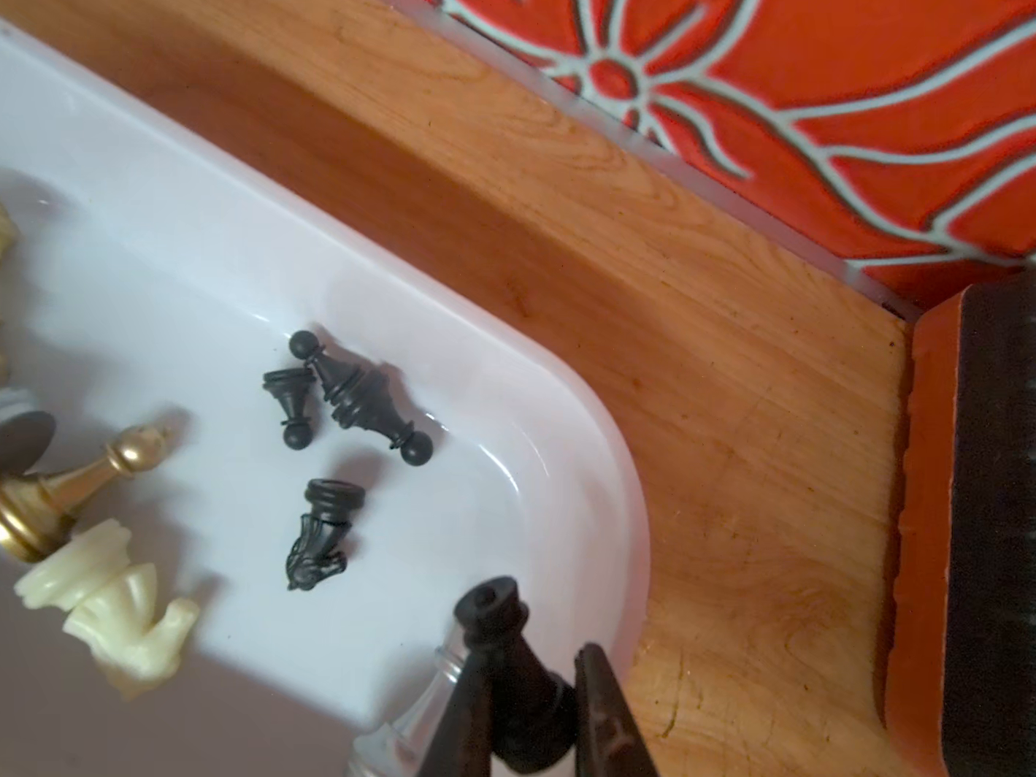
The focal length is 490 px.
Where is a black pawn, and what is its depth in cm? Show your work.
Pixel: (354, 388)
Edge pixels: (343, 428), (375, 370)
Span in the image = √((375 − 343)² + (428 − 370)²) = 66 px
True span ≈ 2.1 cm
Depth = focal length × true span / span in the image = 490 × 2.1 / 66 = 15.6 cm
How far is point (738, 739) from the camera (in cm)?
18.0
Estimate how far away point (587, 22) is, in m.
0.226
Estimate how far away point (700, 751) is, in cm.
17.5
